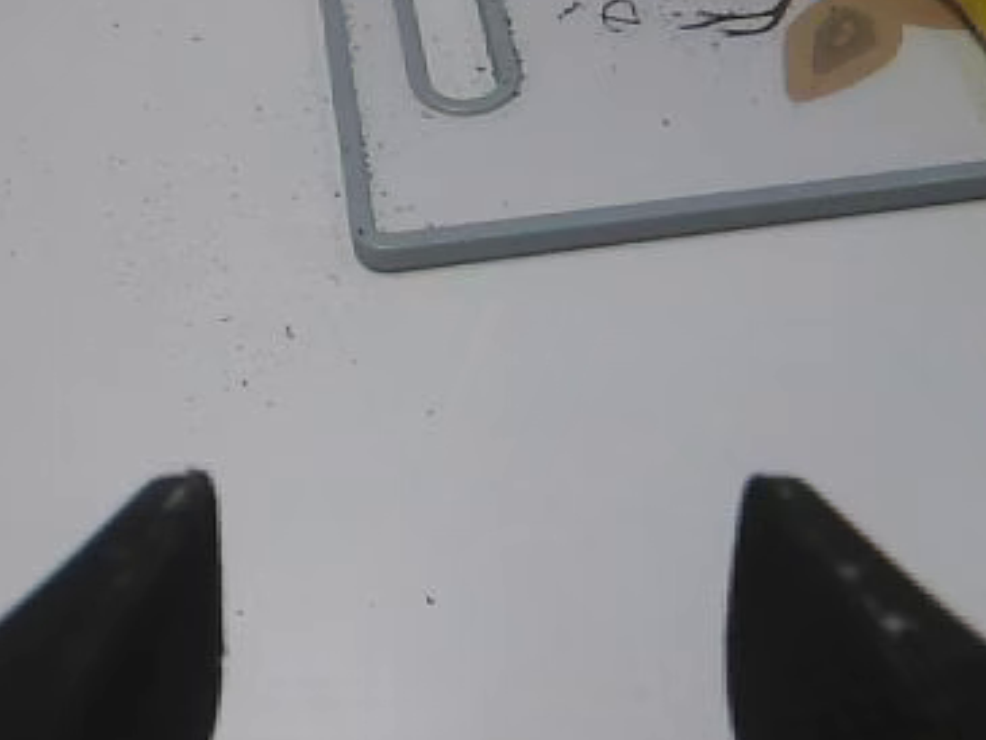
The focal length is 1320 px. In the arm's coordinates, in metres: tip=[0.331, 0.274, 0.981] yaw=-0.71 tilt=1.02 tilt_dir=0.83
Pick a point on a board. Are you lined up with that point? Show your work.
Board: pixel (660, 155)
Going straight down, the gripper lands: below the image
Offset right in the image: about 0.078 m
Offset up in the image: about 0.248 m
Image right, in the arm's axes = (cos(yaw), sin(yaw)) = (cos(-0.71), sin(-0.71)) = (0.758, -0.652)
Image up, in the arm's axes = (-sin(yaw), cos(yaw)) = (0.652, 0.758)
Move = offset right * image right + offset up * image up = 0.078 * (0.758, -0.652) + 0.248 * (0.652, 0.758) = (0.221, 0.137) m
Target = tip + move = (0.331, 0.274) + (0.221, 0.137) = (0.552, 0.411) m
Length of the move = sqrt(0.221^2 + 0.137^2) = 0.260 m
Lined up (within 0.02 m)? 0.260 >= 0.02, so no
